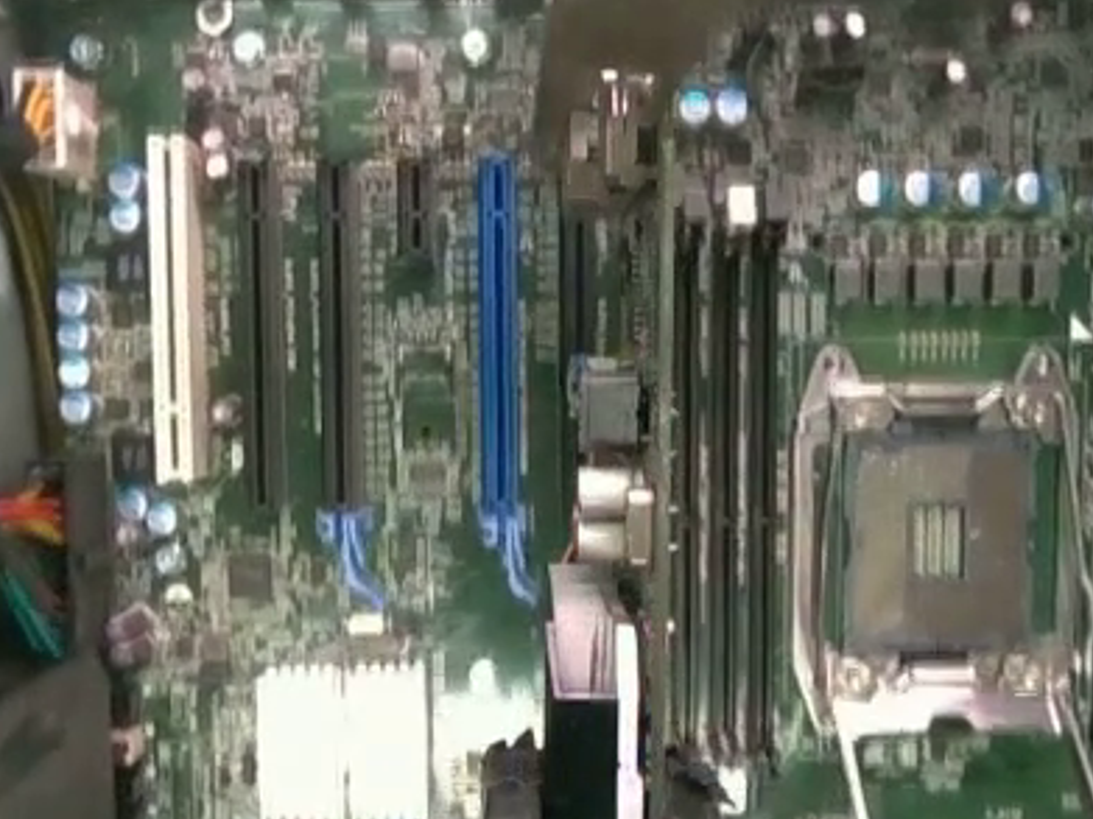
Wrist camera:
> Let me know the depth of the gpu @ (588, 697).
13.2 centimetres
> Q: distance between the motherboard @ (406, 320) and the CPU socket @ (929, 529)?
14.9 centimetres
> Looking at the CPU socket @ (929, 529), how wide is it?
7.6 centimetres
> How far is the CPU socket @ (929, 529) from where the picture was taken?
29.3 centimetres
